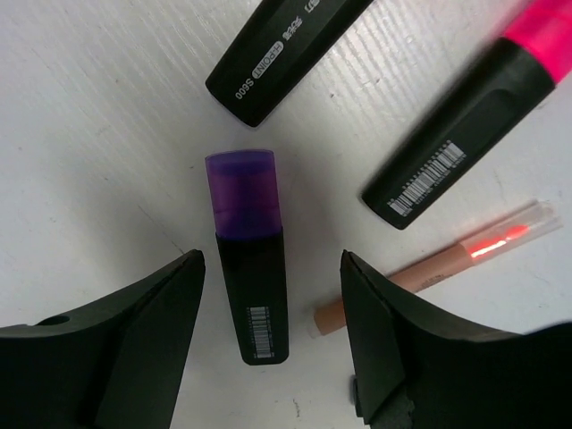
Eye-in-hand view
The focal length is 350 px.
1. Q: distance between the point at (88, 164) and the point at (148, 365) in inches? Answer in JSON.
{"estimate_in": 3.6}
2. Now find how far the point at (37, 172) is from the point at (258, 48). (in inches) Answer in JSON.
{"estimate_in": 4.1}
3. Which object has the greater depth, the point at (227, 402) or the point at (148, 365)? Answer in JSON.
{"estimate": "point at (227, 402)"}
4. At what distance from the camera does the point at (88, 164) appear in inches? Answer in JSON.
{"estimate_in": 5.6}
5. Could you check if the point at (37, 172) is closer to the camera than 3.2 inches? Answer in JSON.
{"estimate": false}
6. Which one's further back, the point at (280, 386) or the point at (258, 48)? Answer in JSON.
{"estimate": "point at (280, 386)"}
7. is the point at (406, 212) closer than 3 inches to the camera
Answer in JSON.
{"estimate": false}
